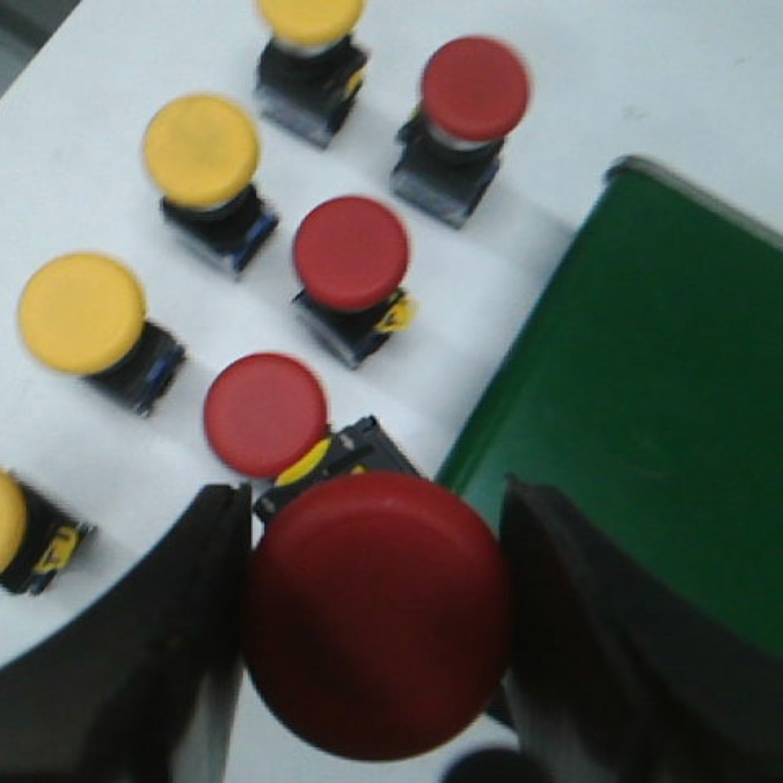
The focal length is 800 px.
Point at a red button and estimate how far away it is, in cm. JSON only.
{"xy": [377, 596], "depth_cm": 10.8}
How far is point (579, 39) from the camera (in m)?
0.36
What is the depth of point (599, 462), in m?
0.25
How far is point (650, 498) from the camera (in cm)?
24.9
